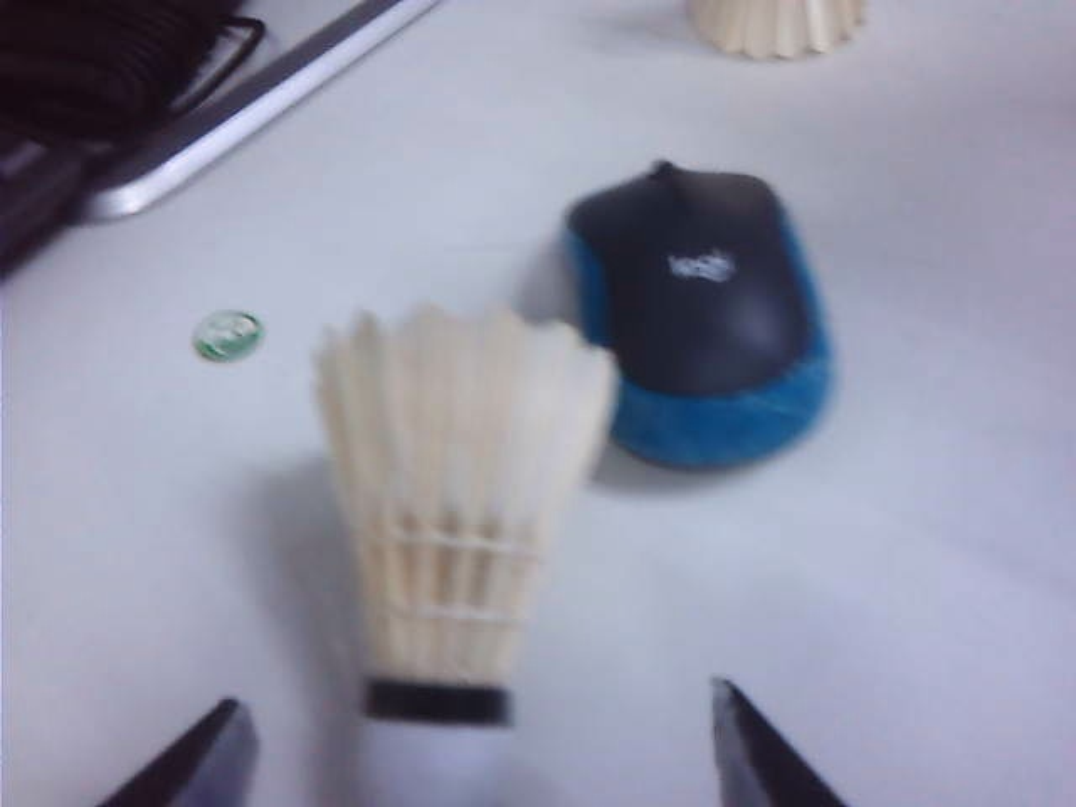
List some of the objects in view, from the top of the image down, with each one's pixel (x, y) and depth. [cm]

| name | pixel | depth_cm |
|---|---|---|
| black cable bundle | [71, 69] | 26.8 |
| blue black computer mouse | [703, 293] | 16.1 |
| small green round sticker | [226, 335] | 22.0 |
| feather shuttlecock | [459, 448] | 13.0 |

